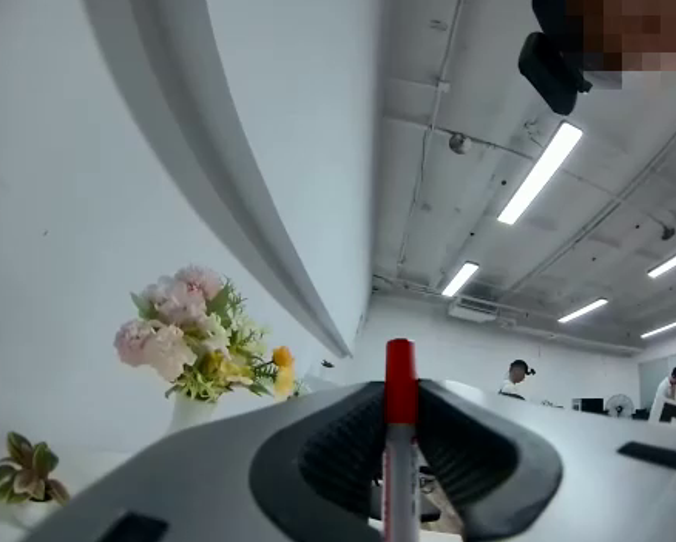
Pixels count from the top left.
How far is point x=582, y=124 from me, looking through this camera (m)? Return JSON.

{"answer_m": 1.074}

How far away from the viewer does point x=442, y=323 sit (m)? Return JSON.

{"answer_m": 4.660}

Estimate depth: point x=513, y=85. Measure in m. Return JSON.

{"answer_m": 1.136}

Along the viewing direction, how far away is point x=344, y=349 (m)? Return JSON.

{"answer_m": 3.483}

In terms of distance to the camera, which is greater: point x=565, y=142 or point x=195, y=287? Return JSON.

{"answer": "point x=565, y=142"}

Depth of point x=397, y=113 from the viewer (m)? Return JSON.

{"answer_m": 1.724}

